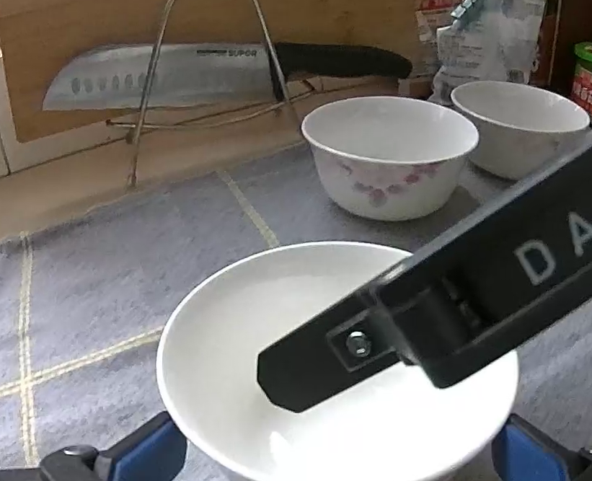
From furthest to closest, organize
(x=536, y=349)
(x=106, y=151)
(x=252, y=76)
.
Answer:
(x=106, y=151)
(x=252, y=76)
(x=536, y=349)

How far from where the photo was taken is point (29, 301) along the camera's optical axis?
0.971 ft

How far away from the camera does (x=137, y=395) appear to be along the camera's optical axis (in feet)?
0.770

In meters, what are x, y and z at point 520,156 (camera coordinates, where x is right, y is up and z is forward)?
(0.159, 0.063, 0.360)

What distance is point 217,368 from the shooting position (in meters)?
0.172

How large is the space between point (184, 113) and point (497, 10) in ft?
1.073

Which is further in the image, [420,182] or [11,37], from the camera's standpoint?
[11,37]

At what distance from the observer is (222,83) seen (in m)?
0.411

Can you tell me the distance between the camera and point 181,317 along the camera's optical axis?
17.0cm

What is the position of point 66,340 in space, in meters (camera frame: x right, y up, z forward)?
(-0.124, -0.051, 0.267)

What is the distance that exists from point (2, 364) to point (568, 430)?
0.283 metres

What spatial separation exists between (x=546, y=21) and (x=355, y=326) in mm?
532

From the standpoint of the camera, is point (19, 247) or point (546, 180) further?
point (19, 247)

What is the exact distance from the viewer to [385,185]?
1.013 ft

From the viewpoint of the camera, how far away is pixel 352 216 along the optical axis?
0.355 m

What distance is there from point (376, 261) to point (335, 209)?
0.171 m

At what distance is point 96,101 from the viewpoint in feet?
1.242

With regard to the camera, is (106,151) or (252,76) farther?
(106,151)

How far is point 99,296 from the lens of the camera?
0.971ft

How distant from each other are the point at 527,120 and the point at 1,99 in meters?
0.464

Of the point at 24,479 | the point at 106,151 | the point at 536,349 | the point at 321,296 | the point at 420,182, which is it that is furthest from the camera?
the point at 106,151

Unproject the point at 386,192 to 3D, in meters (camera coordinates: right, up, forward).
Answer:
(0.053, 0.029, 0.313)
